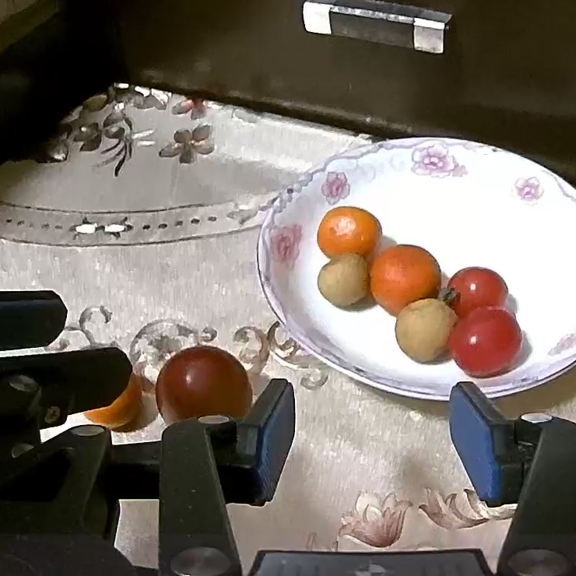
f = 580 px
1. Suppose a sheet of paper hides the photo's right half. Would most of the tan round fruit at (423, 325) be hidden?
yes
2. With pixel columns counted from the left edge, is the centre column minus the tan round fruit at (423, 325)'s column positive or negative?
negative
